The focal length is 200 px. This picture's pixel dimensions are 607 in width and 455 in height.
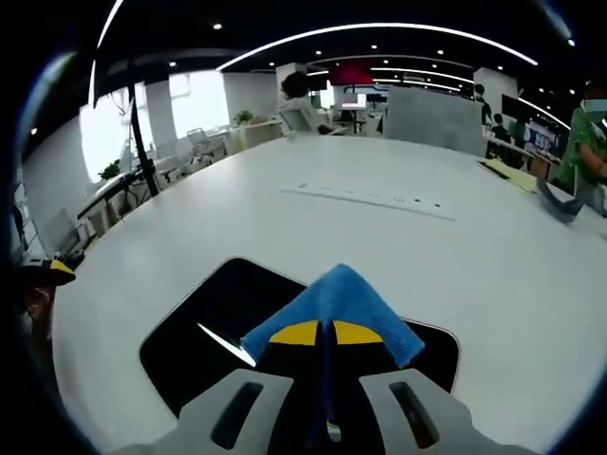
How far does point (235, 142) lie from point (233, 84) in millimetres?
2565

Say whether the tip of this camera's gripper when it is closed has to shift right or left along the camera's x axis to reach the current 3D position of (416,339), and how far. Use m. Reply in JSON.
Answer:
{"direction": "right", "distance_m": 0.054}

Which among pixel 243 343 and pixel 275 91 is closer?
pixel 243 343

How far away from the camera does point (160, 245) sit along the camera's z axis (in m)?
0.249

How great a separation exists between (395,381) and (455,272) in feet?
0.513

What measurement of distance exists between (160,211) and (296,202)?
332mm

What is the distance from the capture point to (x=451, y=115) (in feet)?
1.938

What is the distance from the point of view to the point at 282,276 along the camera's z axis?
177 mm

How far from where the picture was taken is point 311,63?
183.48 inches

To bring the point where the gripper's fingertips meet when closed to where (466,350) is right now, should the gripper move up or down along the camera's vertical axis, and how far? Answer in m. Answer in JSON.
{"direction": "down", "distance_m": 0.034}

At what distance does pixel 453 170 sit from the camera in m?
0.409

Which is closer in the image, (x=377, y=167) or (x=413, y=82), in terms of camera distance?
(x=377, y=167)

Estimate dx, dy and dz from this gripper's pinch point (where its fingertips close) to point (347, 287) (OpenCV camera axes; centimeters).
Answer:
(1.1, -1.8, 0.1)

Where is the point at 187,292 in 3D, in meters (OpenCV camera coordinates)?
(-0.132, 0.063, 0.173)

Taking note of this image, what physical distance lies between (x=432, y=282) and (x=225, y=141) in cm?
448.0

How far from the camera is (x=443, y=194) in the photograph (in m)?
0.294

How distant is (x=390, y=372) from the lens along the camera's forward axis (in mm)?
61

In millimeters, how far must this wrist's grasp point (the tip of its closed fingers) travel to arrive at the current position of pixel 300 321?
23

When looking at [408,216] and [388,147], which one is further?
[388,147]

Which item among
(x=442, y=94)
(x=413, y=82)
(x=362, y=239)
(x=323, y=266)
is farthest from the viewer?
(x=413, y=82)

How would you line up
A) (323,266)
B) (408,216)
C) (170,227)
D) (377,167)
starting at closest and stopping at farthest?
(323,266) → (408,216) → (170,227) → (377,167)

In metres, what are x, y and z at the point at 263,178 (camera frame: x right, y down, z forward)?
(-0.112, -0.118, 0.425)

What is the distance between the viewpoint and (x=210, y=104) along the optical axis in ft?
12.382

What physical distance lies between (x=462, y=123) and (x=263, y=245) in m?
0.909

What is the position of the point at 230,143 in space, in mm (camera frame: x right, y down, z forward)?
(-1688, -1808, 3571)

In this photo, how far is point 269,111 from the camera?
17.150ft

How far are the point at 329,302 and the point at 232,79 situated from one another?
241.92 inches
